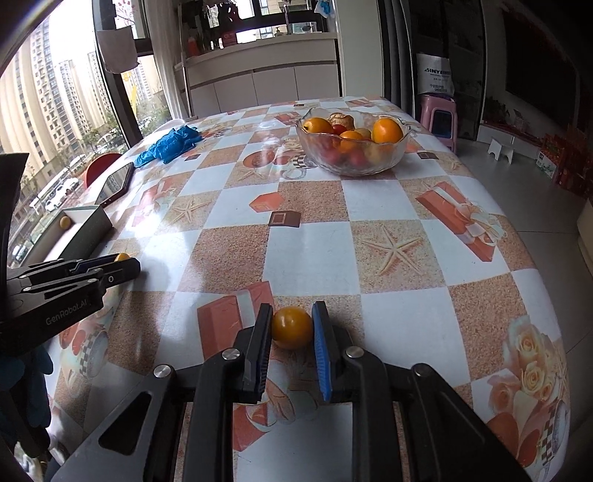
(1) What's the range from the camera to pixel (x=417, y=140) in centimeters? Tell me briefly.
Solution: Close to 26.4cm.
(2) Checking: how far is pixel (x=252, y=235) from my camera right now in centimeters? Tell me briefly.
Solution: Its depth is about 17.9cm.
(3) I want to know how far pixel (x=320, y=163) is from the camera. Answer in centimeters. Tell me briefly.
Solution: Its depth is about 21.8cm.
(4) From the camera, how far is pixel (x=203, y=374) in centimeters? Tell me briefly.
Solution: Close to 6.3cm.
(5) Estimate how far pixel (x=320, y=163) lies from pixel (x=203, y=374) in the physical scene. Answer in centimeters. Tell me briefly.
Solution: roughly 21.1cm
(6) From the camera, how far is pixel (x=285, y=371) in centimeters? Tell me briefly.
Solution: 10.9cm from the camera.
